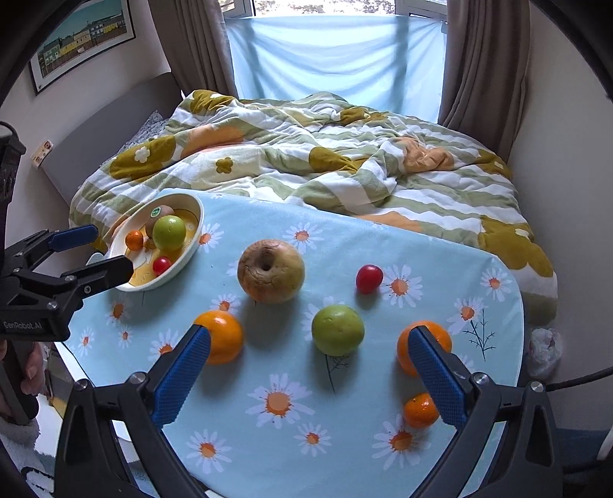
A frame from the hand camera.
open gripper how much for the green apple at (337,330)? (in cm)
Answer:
I'd estimate 5.1 centimeters.
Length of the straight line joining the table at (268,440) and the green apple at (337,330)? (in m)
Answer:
Around 0.138 meters, point to point.
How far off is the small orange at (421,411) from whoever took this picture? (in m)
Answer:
The small orange at (421,411) sits about 0.164 meters away.
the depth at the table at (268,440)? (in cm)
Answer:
Approximately 18.5 centimeters.
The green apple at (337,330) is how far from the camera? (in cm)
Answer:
20.5 centimeters from the camera.
